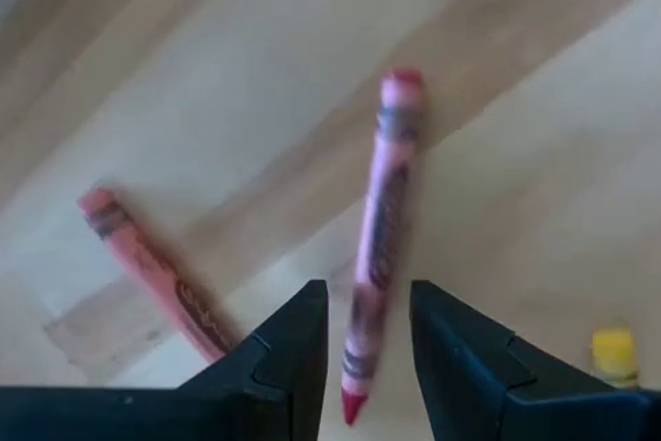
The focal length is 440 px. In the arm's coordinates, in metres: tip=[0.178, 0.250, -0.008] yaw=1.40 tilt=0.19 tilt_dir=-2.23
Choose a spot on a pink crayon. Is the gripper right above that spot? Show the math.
Pink crayon: pixel (402, 112)
Spot straight below the gripper: (374, 299)
Error right in the picture ≈ 0.005 m
Error up in the picture ≈ 0.046 m
Picture right, in the arm's axes = (cos(yaw), sin(yaw)) = (cos(1.40), sin(1.40)) = (0.170, 0.985)
Picture up, in the arm's axes = (-sin(yaw), cos(yaw)) = (-0.985, 0.170)
Move = error right · picture right + error up · picture up = 0.005 · (0.170, 0.985) + 0.046 · (-0.985, 0.170) = (-0.044, 0.013) m
Target = tip + move = (0.178, 0.250) + (-0.044, 0.013) = (0.134, 0.263) m
Length of the move = √((-0.044)² + 0.013²) = 0.046 m
Lined up (within 0.02 m)? 0.046 ≥ 0.02, so no
